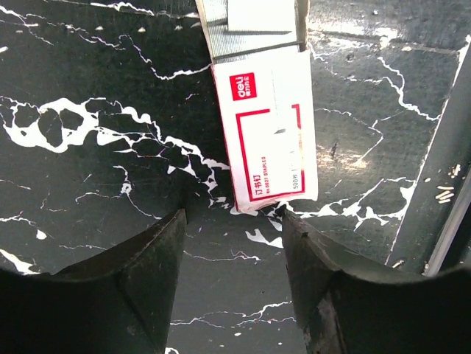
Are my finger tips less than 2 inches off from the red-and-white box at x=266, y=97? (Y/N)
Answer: N.
